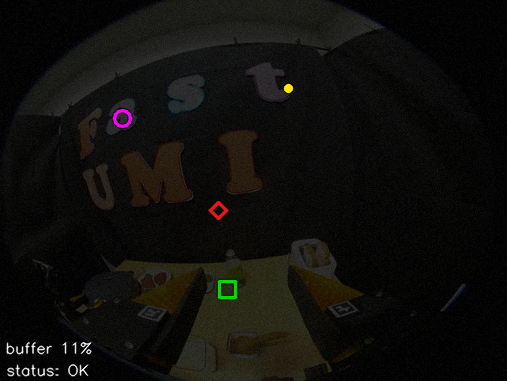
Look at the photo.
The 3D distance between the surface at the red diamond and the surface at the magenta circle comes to seventy-nine centimetres.
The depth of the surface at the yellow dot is sixty-seven centimetres.
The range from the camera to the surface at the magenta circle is sixty-four centimetres.
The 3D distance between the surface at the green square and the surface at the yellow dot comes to one hundred five centimetres.
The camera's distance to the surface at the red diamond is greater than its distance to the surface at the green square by twenty centimetres.
